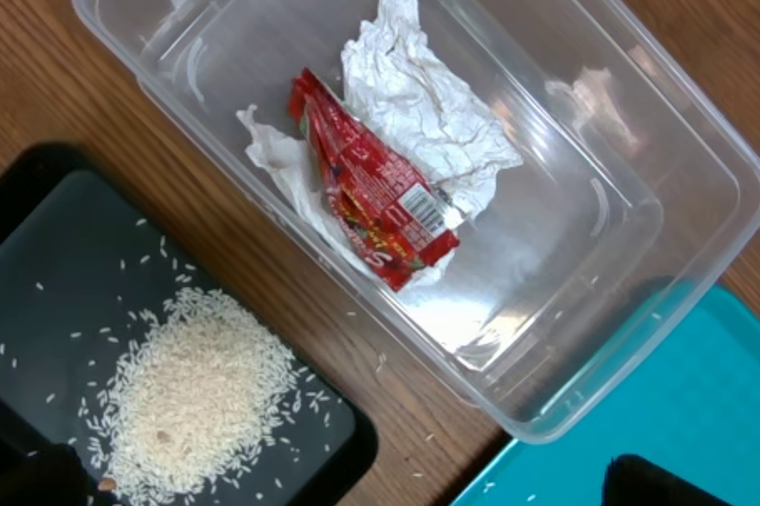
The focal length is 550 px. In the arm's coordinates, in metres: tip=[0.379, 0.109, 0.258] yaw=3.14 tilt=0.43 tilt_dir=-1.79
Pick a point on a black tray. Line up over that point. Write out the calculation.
Black tray: at (49, 232)
Going straight down, the gripper lands at: (303, 320)
Offset right in the picture ≈ -0.160 m
Offset up in the picture ≈ 0.055 m
Picture right, in the arm's axes = (cos(yaw), sin(yaw)) = (cos(3.14), sin(3.14)) = (-1.000, 0.002)
Picture up, in the arm's axes = (-sin(yaw), cos(yaw)) = (-0.002, -1.000)
Move = offset right × picture right + offset up × picture up = -0.160 × (-1.000, 0.002) + 0.055 × (-0.002, -1.000) = (0.160, -0.055) m
Target = tip + move = (0.379, 0.109) + (0.160, -0.055) = (0.539, 0.054) m
Distance to move = √(0.160² + (-0.055)²) = 0.169 m
Already lined up (within 0.02 m)? 0.169 ≥ 0.02, so no
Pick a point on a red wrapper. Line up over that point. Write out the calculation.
Red wrapper: at (386, 206)
Going straight down, the gripper lands at: (303, 320)
Offset right in the picture ≈ 0.046 m
Offset up in the picture ≈ 0.071 m
Picture right, in the arm's axes = (cos(yaw), sin(yaw)) = (cos(3.14), sin(3.14)) = (-1.000, 0.002)
Picture up, in the arm's axes = (-sin(yaw), cos(yaw)) = (-0.002, -1.000)
Move = offset right × picture right + offset up × picture up = 0.046 × (-1.000, 0.002) + 0.071 × (-0.002, -1.000) = (-0.046, -0.071) m
Target = tip + move = (0.379, 0.109) + (-0.046, -0.071) = (0.333, 0.038) m
Distance to move = √((-0.046)² + (-0.071)²) = 0.085 m
Already lined up (within 0.02 m)? 0.085 ≥ 0.02, so no
